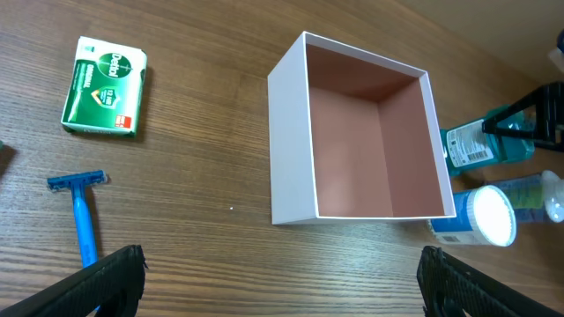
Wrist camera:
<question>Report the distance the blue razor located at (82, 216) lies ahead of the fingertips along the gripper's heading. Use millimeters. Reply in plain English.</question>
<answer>To be level with the blue razor located at (82, 216), the gripper must still advance 116 millimeters.</answer>
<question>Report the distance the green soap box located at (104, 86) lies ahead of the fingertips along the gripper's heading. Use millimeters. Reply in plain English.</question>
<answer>To be level with the green soap box located at (104, 86), the gripper must still advance 185 millimeters.</answer>
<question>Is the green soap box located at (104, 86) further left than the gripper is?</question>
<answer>yes</answer>
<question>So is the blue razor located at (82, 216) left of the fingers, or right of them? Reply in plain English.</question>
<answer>Aligning the TCP with the blue razor located at (82, 216) requires a shift to the left.</answer>
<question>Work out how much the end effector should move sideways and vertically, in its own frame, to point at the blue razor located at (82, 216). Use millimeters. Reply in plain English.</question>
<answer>In the gripper frame, pointing the fingers straight at the blue razor located at (82, 216) calls for a shift of 163 millimeters to the left and 72 millimeters down.</answer>
